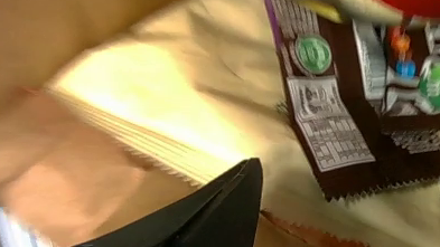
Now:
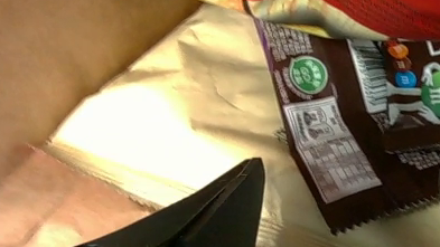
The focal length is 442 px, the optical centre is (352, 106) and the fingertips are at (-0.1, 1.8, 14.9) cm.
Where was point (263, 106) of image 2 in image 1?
[266, 80]
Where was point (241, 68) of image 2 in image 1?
[247, 43]
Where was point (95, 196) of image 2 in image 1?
[90, 145]
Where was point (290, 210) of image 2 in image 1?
[285, 177]
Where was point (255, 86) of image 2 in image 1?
[259, 61]
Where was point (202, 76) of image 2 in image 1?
[208, 44]
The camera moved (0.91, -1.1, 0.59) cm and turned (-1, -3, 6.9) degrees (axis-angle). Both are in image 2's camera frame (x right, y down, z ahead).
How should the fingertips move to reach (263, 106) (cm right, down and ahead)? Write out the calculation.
Match in image 1: (266, 80)
Lens distortion: small
With the camera's turn undone = (266, 80) rotated by (1, 3, -6.9) degrees = (287, 82)
Parallax in x = 287 − 263 = 24 px
Pixels from centre = 287 − 352 = -65 px
Depth = (focal length × move right − pixels from centre × move ahead) / parallax = (442 × 0.91 − (-65) × 0.59) / 24 = (402.22 − (-38.35)) / 24 = 440.57 / 24 = 18.4 cm
Right of the camera = (x − centre x) × depth / focal length = (263 − 352) × 18.4 / 442 = -3.7 cm
Down from the camera = (y − centre y) × depth / focal length = (106 − 106) × 18.4 / 442 = 0.0 cm
Offset = (right, down, depth) − fingertips = (-3.7, 0.0, 18.4) − (-0.1, 1.8, 14.9) = (-3.6, -1.8, 3.5) cm
Is that point where the fingertips would close? no
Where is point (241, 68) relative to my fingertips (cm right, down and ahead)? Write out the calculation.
Match in image 1: (247, 43)
Lens distortion: small
With the camera's turn undone = (247, 43) rotated by (1, 3, -6.9) degrees = (264, 47)
Parallax in x = 264 − 241 = 23 px
Pixels from centre = 264 − 352 = -88 px
Depth = (focal length × move right − pixels from centre × move ahead) / parallax = (442 × 0.91 − (-88) × 0.59) / 23 = (402.22 − (-51.92)) / 23 = 454.14 / 23 = 19.7 cm
Right of the camera = (x − centre x) × depth / focal length = (241 − 352) × 19.7 / 442 = -4.9 cm
Down from the camera = (y − centre y) × depth / focal length = (68 − 106) × 19.7 / 442 = -1.7 cm
Offset = (right, down, depth) − fingertips = (-4.9, -1.7, 19.7) − (-0.1, 1.8, 14.9) = (-4.8, -3.5, 4.8) cm
Is that point where the fingertips would close? no
